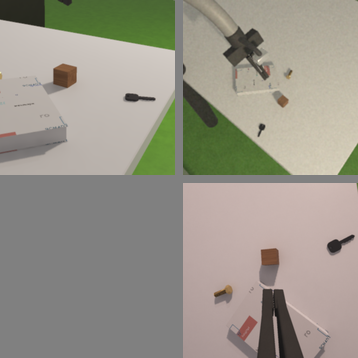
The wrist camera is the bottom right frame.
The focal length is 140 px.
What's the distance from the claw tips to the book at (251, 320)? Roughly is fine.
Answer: Roughly 18 cm
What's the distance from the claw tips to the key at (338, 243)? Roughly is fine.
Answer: Roughly 20 cm
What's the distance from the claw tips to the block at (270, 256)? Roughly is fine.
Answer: Roughly 15 cm
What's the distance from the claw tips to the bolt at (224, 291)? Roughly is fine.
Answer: Roughly 21 cm
